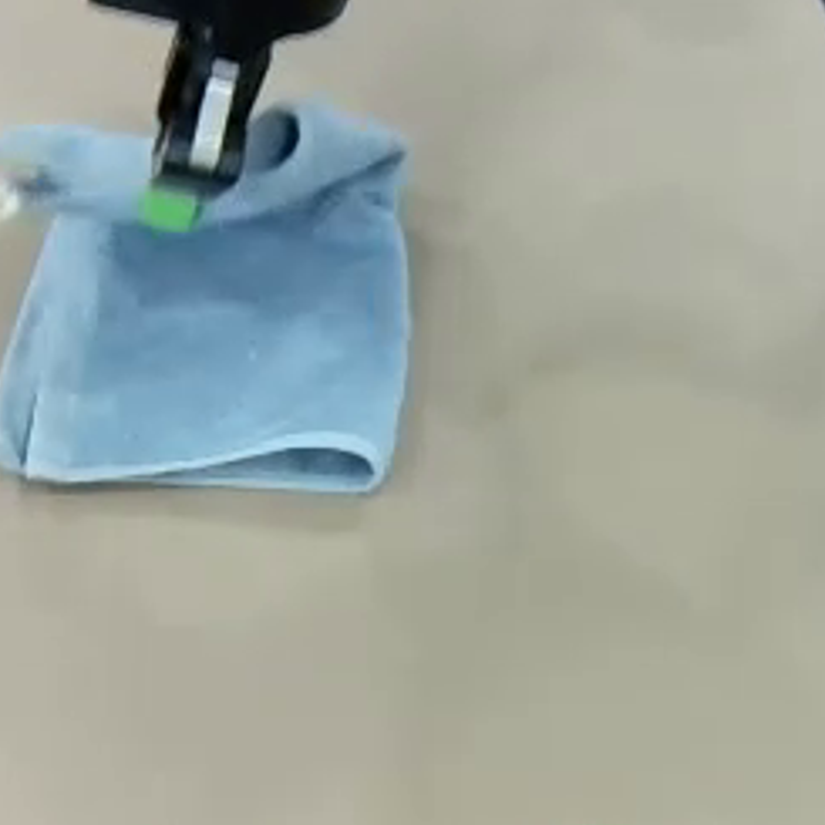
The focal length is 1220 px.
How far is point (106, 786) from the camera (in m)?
0.434
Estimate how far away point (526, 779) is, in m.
0.441
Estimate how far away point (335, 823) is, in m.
0.430
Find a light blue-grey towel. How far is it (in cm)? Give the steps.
Pixel: (227, 351)
Edges: (28, 291), (405, 300)
Size in the image = sqrt((405 - 28)**2 + (300 - 291)**2) = 377 px
Physical size ~ 18.2 cm
Depth = focal length * physical size / size in the image = 1220 * 18.2 / 377 = 58.9 cm
